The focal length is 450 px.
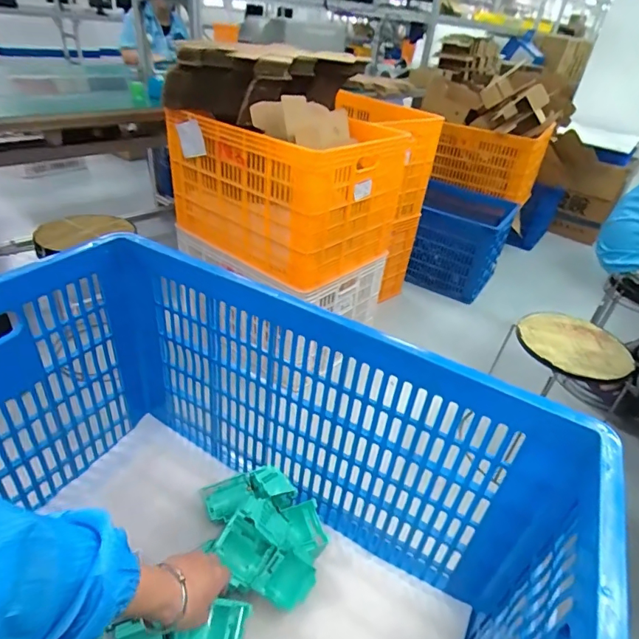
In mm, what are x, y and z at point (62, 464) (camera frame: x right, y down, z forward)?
(-408, 230, 710)

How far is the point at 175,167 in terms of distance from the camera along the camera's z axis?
4.957 feet

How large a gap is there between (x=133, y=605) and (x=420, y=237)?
2081 millimetres

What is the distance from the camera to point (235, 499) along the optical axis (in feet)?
2.33

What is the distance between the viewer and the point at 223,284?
600 millimetres

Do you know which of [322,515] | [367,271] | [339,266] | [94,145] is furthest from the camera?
[94,145]

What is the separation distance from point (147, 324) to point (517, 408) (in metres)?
0.55

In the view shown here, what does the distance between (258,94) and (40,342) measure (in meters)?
0.95

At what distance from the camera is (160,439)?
0.81 m

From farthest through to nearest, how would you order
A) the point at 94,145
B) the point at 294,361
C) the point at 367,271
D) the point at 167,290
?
the point at 94,145 > the point at 367,271 > the point at 167,290 > the point at 294,361

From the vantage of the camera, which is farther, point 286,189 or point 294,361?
point 286,189

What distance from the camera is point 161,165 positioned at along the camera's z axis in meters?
2.26

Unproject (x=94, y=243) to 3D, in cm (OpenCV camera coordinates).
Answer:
(-31.5, -10.6, 62.7)

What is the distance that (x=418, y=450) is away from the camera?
56.0cm

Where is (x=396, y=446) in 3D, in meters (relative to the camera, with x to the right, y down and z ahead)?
(0.099, 0.163, 0.573)

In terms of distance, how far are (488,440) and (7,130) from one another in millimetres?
1670

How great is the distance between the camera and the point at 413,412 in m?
0.54

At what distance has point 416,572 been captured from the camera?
2.224 feet

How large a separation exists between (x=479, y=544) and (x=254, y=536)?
30.9 cm

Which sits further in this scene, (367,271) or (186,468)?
(367,271)

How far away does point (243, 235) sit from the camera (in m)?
1.40

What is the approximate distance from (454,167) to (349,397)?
236.7cm

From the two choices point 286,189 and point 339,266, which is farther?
point 339,266
